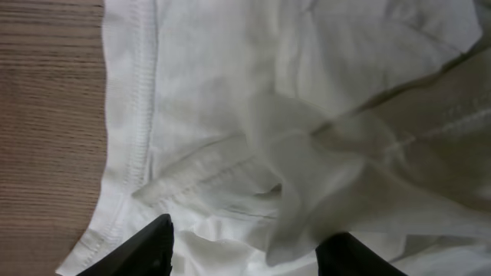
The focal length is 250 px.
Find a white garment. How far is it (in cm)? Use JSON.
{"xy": [235, 72], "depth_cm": 10.7}
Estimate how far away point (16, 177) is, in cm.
13.6
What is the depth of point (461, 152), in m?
0.106
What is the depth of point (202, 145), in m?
0.120
